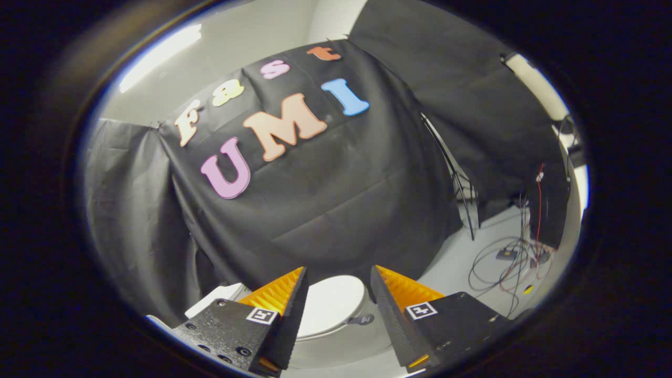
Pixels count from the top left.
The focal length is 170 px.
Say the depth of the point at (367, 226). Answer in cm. That's 74.9 centimetres.
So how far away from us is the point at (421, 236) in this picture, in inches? Its depth is about 31.2 inches.
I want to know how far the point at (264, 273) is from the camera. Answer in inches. About 27.2 inches.
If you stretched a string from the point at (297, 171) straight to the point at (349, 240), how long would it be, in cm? I get 42.9 centimetres.
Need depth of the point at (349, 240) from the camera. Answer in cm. Around 74.0 centimetres.
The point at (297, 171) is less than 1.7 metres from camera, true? yes
